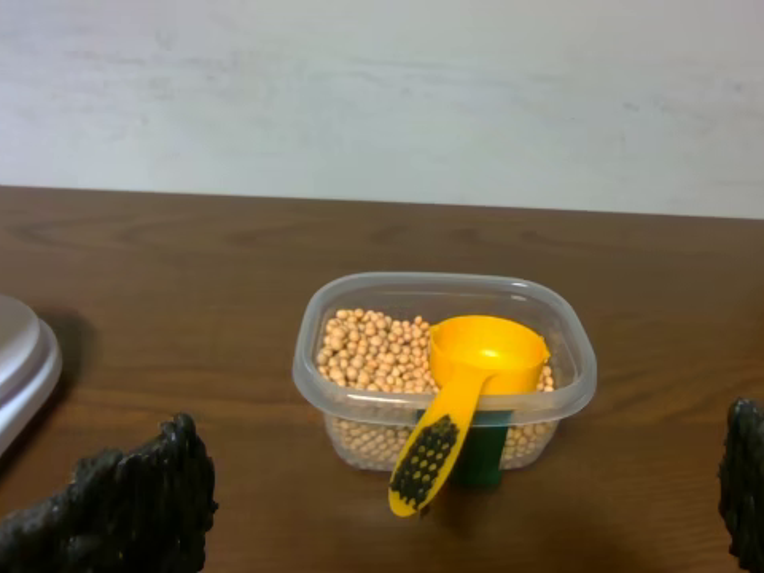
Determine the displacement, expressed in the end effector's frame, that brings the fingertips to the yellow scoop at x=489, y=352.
19 mm to the right / 90 mm down / 186 mm forward.
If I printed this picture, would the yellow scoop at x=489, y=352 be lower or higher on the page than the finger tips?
Higher.
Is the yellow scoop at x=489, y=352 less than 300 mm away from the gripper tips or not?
Yes.
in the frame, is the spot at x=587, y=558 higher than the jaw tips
No.
